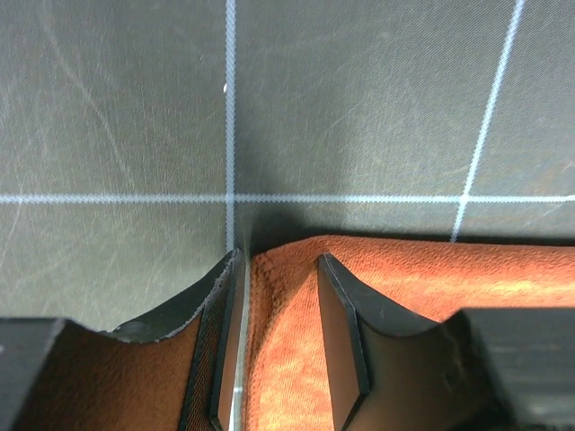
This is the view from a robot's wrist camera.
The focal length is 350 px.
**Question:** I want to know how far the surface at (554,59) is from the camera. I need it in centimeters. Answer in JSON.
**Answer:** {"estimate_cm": 13.8}

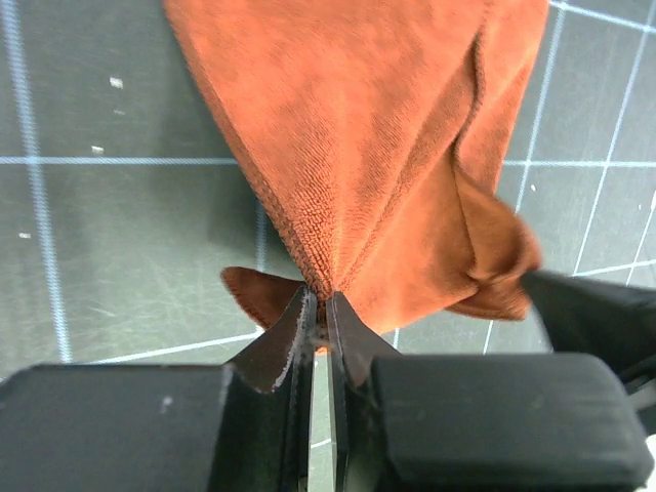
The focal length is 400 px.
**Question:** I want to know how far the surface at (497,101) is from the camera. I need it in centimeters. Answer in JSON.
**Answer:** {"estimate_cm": 26.5}

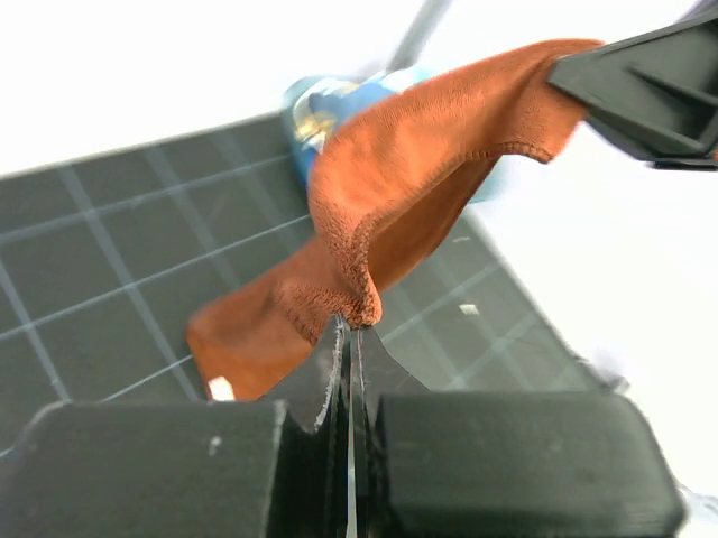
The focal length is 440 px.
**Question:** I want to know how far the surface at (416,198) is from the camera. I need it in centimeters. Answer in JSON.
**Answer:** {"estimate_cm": 21.3}

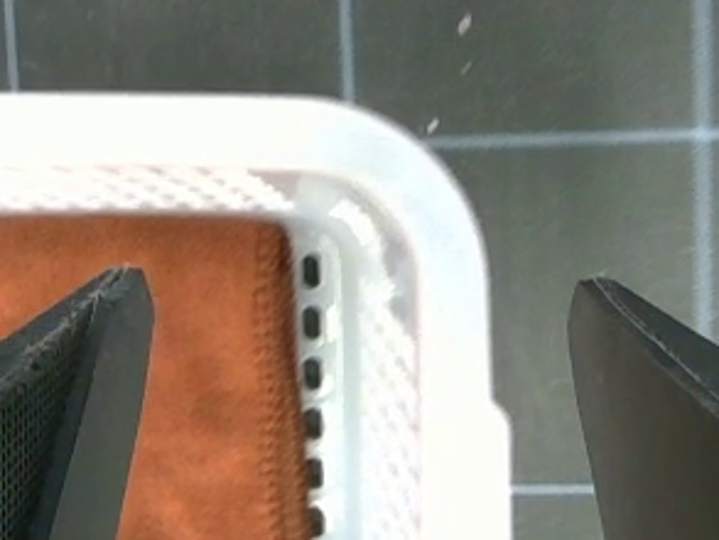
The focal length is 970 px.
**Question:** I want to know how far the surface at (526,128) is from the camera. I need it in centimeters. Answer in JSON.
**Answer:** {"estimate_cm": 28.3}

